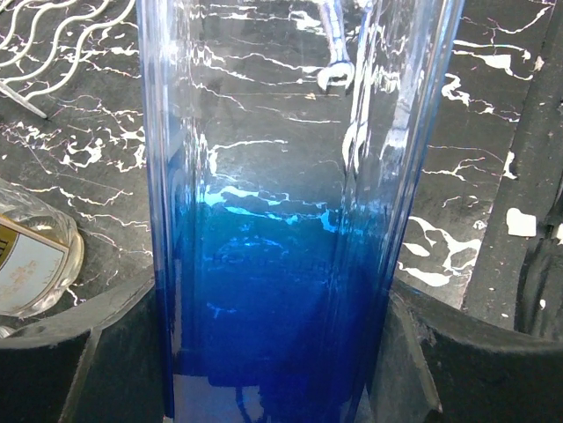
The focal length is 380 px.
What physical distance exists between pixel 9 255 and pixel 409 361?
246mm

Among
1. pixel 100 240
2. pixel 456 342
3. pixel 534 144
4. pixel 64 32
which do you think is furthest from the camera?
pixel 64 32

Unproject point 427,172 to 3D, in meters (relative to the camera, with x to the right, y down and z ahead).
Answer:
(0.102, -0.027, 0.269)

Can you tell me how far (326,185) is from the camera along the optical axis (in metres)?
0.08

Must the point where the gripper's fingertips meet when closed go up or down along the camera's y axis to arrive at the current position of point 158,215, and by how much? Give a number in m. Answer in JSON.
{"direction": "up", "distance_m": 0.018}

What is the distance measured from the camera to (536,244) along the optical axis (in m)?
0.24

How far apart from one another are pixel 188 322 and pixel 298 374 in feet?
0.10

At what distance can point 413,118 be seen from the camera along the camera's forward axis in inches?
3.01

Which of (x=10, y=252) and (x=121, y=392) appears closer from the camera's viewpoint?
(x=121, y=392)

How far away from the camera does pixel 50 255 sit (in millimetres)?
261

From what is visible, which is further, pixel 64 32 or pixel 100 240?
pixel 64 32

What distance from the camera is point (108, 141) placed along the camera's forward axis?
0.34m

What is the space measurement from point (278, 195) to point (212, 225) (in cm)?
1.6

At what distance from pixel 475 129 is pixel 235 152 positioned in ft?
0.82

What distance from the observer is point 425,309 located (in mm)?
89

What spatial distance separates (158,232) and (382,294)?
59 millimetres

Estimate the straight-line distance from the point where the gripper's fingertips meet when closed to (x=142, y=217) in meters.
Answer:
0.18

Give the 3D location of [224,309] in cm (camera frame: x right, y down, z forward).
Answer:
(-1.3, 2.3, 8.9)

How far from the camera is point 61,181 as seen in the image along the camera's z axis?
13.08 inches

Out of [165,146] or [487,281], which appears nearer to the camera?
[165,146]

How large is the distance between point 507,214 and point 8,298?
0.34 meters

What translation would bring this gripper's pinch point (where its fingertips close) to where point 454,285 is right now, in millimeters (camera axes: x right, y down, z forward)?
(113, 26, 87)

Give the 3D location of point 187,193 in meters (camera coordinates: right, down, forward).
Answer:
(-0.020, -0.004, 0.080)

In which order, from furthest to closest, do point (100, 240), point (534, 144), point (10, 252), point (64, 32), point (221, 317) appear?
point (64, 32)
point (100, 240)
point (534, 144)
point (10, 252)
point (221, 317)

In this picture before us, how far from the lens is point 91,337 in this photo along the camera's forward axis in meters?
0.07

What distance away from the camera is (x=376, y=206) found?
0.08 m

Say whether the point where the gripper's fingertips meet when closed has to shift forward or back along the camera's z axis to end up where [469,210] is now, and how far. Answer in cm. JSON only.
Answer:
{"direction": "forward", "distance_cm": 10.4}
